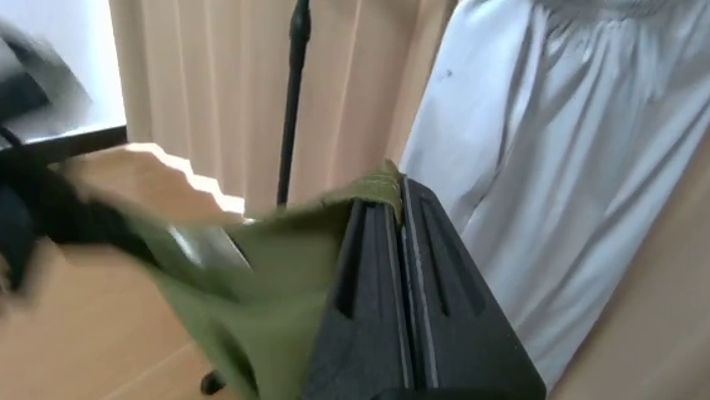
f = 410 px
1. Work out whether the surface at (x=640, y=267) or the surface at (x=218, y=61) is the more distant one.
It would be the surface at (x=218, y=61).
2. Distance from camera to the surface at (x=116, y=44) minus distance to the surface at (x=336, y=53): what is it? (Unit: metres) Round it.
It's 0.37 meters farther away.
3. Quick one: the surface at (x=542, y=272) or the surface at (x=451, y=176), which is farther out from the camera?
The surface at (x=542, y=272), it's more distant.
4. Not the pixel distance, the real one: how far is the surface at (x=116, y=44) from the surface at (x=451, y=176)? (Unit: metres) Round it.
The distance is about 1.30 meters.
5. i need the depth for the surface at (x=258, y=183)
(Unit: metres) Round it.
Maybe 1.25 meters.
